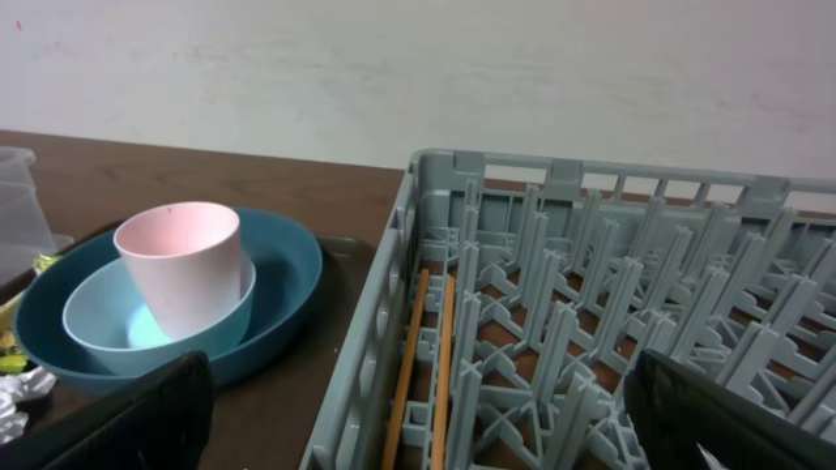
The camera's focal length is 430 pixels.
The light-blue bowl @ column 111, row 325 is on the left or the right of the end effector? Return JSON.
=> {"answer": "left"}
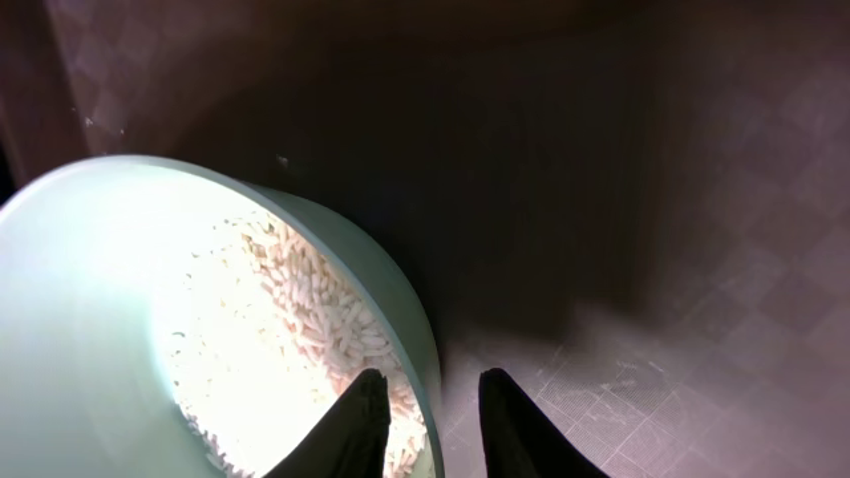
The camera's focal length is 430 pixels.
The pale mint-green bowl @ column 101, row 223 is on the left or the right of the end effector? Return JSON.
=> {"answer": "left"}
